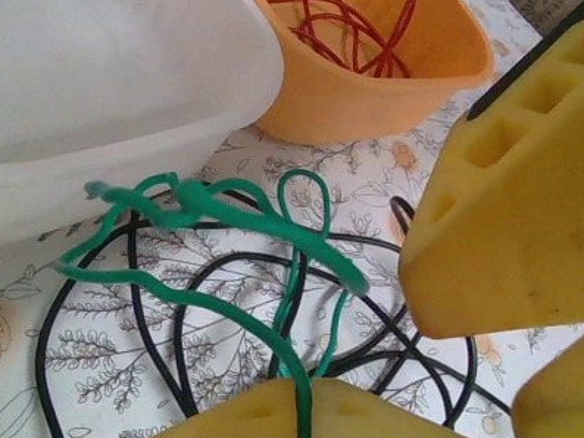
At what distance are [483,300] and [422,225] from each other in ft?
0.052

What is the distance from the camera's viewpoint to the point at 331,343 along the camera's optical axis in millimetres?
244

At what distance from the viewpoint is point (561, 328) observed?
1.092 ft

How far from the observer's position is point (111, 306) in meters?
0.213

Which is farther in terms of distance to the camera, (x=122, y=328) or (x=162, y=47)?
(x=162, y=47)

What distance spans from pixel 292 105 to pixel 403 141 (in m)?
0.112

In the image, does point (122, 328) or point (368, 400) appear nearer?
point (368, 400)

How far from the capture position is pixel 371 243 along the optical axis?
0.290 metres

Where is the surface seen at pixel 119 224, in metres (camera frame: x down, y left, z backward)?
(0.002, 0.069, -0.232)

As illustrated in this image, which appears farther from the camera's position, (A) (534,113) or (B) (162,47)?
(B) (162,47)

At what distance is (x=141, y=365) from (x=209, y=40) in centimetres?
14.3

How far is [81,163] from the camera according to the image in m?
0.162

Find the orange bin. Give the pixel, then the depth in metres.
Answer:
(409,85), 0.265 metres

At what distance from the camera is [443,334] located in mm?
94

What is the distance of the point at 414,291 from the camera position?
0.090 meters

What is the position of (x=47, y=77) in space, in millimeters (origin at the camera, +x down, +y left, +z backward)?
(-62, 107, -249)

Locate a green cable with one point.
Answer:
(221, 213)

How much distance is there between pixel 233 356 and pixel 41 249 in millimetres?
83

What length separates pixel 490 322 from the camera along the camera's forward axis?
0.095m
